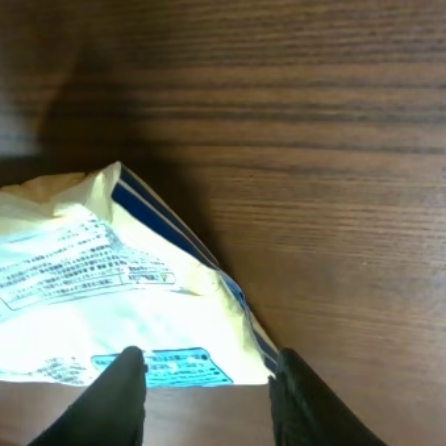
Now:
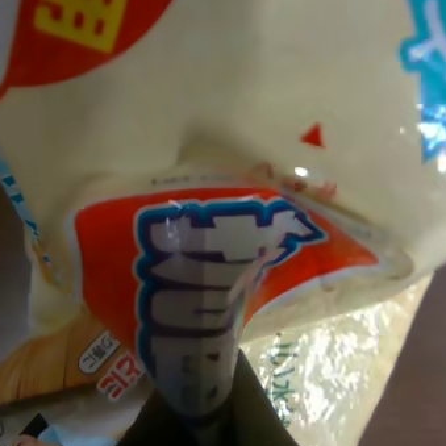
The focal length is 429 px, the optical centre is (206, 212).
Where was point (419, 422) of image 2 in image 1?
out of view
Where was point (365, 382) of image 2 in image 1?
out of view
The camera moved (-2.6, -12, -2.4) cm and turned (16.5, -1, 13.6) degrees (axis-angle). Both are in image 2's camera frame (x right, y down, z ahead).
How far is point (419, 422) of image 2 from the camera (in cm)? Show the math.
Match in image 1: out of view, so can't triangulate
Depth ≈ 14.4 cm
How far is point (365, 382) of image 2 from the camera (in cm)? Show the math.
Match in image 1: out of view, so can't triangulate
Depth ≈ 12.2 cm
